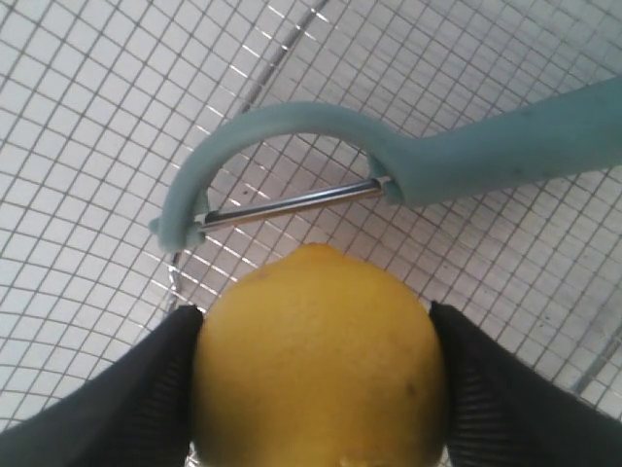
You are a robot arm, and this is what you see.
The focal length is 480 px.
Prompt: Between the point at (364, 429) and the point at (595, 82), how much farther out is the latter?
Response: 4.7 cm

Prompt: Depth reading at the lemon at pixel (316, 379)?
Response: 8.9 cm

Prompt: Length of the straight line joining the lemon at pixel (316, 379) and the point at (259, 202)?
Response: 5.8 cm

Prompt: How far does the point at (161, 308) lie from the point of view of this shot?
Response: 14.4 cm

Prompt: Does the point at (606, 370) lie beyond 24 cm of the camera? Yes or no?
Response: No

